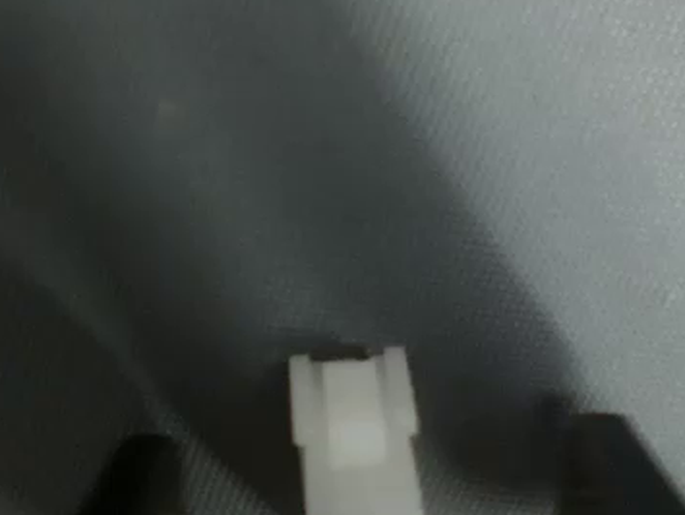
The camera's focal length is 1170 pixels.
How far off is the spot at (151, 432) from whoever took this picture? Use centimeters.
11.7
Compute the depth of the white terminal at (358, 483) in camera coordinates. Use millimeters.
101
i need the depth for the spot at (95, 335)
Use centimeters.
11.2
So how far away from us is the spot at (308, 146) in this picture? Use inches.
4.1
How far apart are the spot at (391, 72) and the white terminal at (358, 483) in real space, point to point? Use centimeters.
3.5
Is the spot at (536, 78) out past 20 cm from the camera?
no
